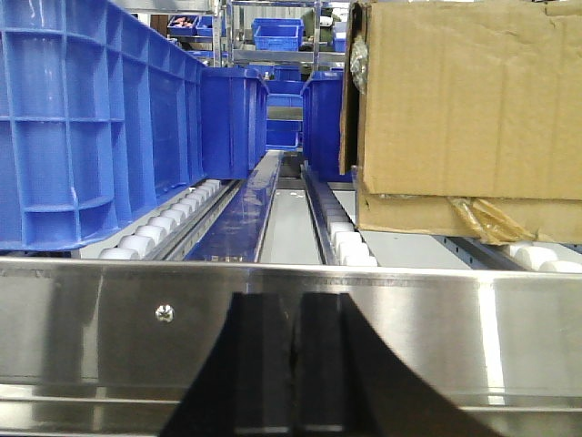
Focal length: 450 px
From the viewpoint of this shot, is the blue crate at (x=90, y=118) under 10 cm away? Don't guess: give "n/a" if it isn't shown.
=> No
Can you see a cardboard box?
=> Yes
Straight-line distance, the point at (x=71, y=383) to the point at (x=172, y=57)?
=> 36.3 cm
Can you see whether the point at (x=480, y=300) or the point at (x=19, y=157) is farther from the camera?
=> The point at (x=19, y=157)
